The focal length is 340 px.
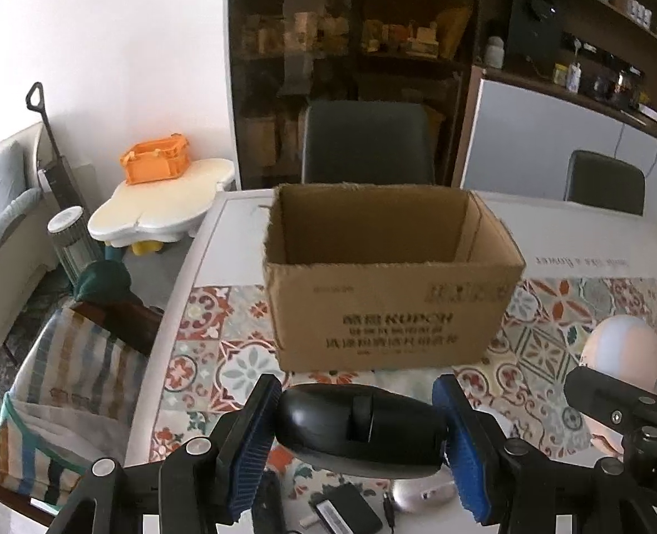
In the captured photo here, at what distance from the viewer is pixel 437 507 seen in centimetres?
22.8

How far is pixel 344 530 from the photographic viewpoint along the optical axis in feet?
0.688

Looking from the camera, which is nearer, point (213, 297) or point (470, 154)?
point (213, 297)

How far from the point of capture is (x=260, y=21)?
0.979 meters

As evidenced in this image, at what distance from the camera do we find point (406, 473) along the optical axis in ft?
0.281

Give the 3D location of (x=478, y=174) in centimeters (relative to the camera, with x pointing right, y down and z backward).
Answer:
(55.0, -35.7, -115.9)

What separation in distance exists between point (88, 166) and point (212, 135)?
2.553 feet

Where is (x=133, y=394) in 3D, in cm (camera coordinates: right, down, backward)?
(-28.9, 17.7, -41.4)

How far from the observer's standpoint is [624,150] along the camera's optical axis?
0.996 meters

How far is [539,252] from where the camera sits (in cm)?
54.9

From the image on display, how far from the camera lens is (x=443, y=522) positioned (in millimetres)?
232

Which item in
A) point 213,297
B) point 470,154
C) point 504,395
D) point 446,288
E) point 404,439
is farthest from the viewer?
point 470,154

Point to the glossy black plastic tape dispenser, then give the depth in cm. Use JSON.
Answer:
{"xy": [360, 430], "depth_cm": 9.1}

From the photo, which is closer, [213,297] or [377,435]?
[377,435]

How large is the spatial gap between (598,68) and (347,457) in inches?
80.00

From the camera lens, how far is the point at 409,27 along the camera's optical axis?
1.088m

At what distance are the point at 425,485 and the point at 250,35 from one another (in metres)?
1.318

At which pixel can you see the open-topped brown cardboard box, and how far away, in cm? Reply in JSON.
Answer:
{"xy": [389, 281], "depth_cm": 27.7}

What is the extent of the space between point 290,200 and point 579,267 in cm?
53.4
